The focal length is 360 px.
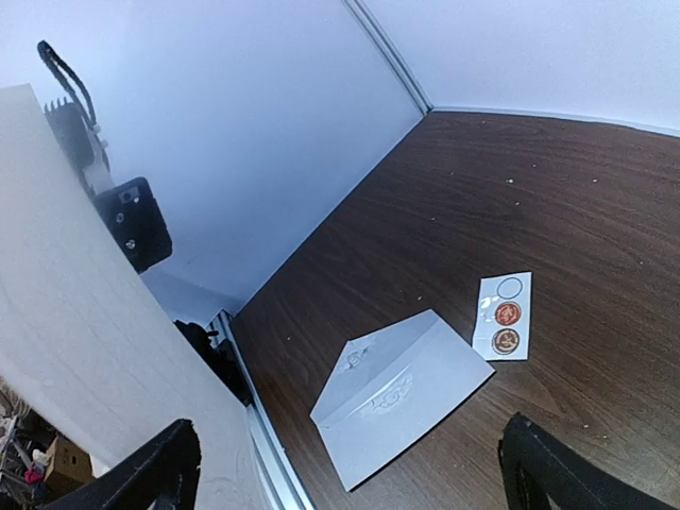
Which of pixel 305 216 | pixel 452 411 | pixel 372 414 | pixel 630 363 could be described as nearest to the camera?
pixel 630 363

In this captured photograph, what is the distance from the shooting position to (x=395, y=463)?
35.1cm

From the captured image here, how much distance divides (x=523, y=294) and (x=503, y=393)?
123 mm

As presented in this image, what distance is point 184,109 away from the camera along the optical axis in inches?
24.90

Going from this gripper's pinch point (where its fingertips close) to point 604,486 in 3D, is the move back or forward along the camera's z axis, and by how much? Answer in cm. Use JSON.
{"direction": "back", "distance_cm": 4.2}

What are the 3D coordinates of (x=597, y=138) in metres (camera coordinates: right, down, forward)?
(0.399, -0.180, 0.454)

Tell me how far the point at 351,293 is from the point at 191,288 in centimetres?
39.2

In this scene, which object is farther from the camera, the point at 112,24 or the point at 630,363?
the point at 112,24

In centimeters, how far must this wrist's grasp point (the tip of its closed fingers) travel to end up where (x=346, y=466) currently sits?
35.0

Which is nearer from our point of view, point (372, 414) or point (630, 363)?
point (630, 363)

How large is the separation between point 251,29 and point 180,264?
524 millimetres

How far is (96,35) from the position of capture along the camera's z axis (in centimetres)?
49.5

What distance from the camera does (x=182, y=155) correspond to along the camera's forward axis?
0.659 meters

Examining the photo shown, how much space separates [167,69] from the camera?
1.937ft

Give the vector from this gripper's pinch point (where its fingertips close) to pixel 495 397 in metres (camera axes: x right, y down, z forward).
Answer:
(0.156, 0.098, 0.244)

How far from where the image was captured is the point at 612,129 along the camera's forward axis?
442 millimetres

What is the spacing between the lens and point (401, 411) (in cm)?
39.0

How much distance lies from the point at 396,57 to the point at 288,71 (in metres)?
0.278

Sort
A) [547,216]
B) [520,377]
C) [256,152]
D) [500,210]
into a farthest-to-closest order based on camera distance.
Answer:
[256,152] > [500,210] > [547,216] > [520,377]

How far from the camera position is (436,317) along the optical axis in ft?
1.470

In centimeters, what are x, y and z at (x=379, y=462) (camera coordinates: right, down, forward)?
(3.9, 23.8, 36.0)

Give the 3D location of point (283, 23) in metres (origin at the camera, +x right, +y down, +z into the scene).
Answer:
(-0.135, -0.496, 0.667)

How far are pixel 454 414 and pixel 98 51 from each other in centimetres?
83.7

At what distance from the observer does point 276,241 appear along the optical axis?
809 mm

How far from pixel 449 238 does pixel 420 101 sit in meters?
0.500

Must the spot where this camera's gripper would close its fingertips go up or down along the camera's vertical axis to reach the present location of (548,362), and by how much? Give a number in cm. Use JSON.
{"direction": "down", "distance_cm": 6.0}
